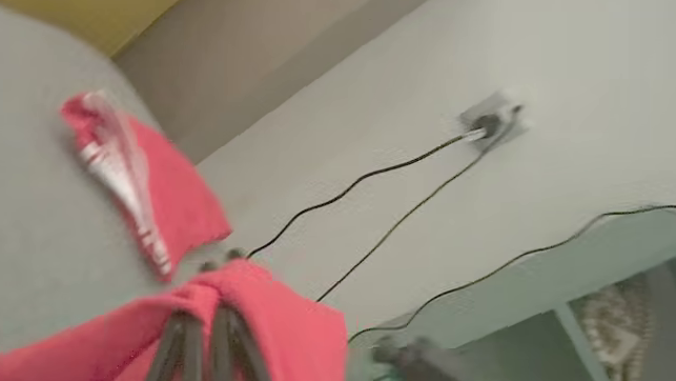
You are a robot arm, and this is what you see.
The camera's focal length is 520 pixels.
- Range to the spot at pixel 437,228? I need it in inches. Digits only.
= 41.6
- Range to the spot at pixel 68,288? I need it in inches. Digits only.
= 14.0
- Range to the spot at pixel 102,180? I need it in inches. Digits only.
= 19.6
